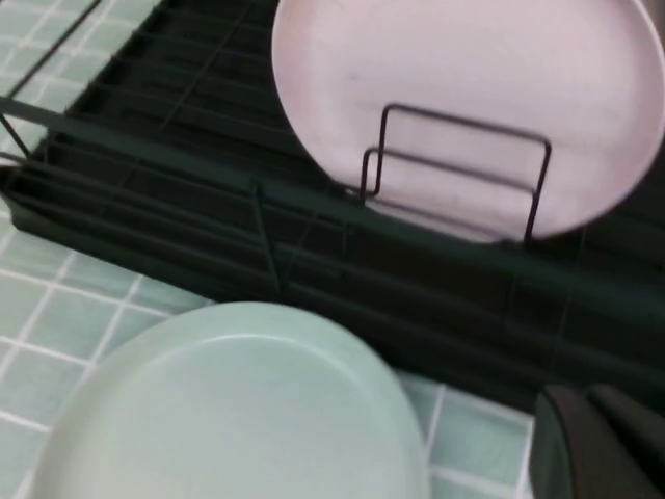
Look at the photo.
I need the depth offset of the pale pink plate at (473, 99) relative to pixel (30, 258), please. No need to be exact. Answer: Looks like -3 inches.
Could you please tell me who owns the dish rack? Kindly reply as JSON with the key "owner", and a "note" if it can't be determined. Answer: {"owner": null, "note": "The photo does not show who owns the dish rack."}
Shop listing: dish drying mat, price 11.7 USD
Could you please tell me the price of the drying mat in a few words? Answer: 11.7 USD
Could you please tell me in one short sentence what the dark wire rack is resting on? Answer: The dark wire rack is resting on a tiled surface.
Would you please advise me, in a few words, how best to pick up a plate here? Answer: Grip it gently by the rim.
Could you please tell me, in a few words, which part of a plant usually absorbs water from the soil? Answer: The roots.
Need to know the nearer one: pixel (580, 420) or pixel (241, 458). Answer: That's pixel (580, 420).
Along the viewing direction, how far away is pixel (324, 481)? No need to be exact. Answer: Roughly 13 inches.
